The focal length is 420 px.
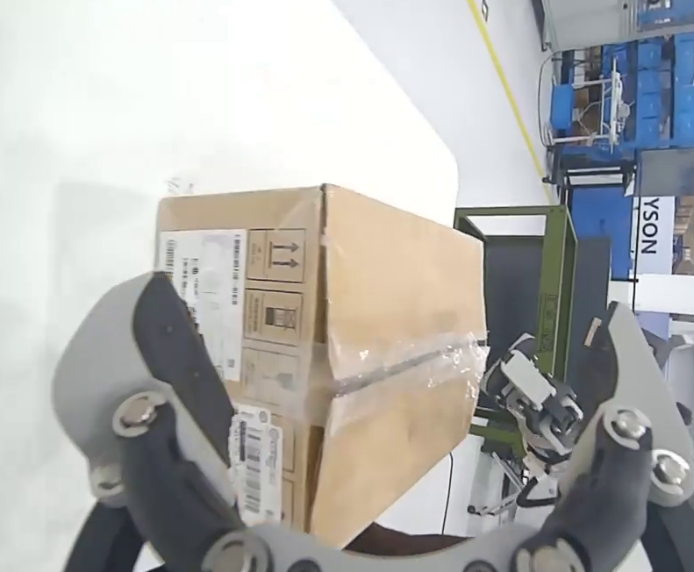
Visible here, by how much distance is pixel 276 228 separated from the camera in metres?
0.264

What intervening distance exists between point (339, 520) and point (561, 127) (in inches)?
235.59

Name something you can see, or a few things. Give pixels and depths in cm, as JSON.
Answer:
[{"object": "box", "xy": [393, 275], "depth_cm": 31.7}]

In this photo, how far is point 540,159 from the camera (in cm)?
479.8

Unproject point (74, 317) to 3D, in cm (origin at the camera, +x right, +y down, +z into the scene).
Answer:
(-18.6, 2.1, 30.0)

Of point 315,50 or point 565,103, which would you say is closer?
point 315,50

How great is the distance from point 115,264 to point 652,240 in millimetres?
6953

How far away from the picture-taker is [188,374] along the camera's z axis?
0.096 m

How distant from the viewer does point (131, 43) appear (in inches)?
12.42

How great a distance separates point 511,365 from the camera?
0.308 m

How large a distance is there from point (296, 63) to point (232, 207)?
253mm

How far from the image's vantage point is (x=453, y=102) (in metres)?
2.450

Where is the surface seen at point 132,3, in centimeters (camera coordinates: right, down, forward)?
(-15.8, -20.7, 31.3)

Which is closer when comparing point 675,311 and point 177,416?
point 177,416

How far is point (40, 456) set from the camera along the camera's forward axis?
0.287 meters

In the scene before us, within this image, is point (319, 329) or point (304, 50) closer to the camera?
point (319, 329)

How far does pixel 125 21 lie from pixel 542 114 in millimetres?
5318

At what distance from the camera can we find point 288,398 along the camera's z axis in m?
0.258
